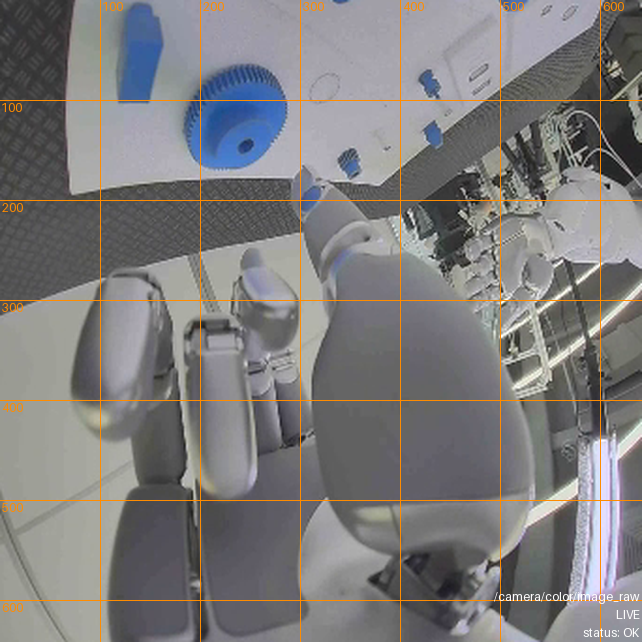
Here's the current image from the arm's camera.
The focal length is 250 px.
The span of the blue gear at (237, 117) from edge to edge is 6 cm.
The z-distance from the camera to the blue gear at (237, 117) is 11 cm.
